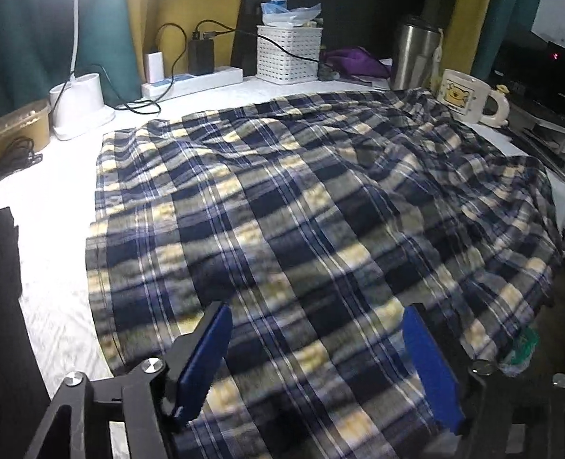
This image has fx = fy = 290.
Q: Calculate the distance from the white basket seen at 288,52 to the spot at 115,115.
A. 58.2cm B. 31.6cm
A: B
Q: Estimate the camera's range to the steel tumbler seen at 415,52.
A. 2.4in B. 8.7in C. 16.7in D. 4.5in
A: C
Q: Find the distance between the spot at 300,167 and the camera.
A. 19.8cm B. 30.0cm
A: A
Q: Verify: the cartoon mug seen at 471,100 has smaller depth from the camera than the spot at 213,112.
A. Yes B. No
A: B
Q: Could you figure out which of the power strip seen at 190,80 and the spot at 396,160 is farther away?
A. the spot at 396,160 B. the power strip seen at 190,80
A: B
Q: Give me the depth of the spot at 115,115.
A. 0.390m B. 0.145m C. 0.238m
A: A
